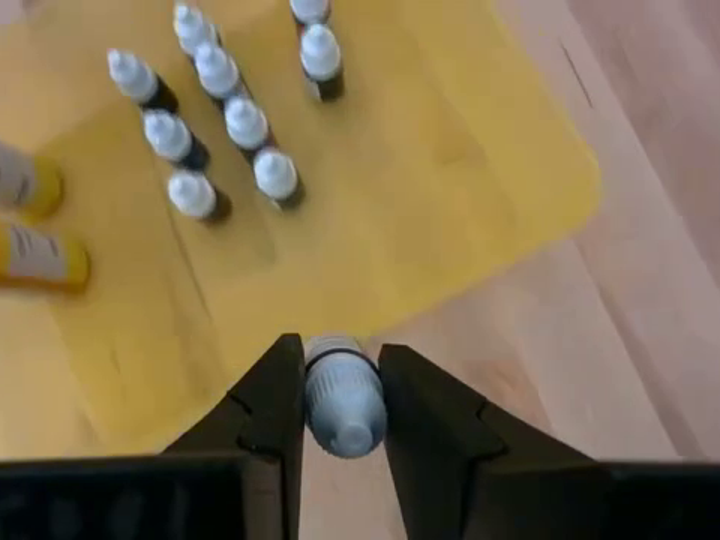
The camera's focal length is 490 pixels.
<question>Which lateral direction decreases the gripper's distance from the small whitish food coloring bottle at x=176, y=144?</question>
<answer>Left</answer>
<question>Based on this camera view, which vertical direction (down or up) increases the gripper's clearance from the small whitish food coloring bottle?</question>
<answer>Down</answer>
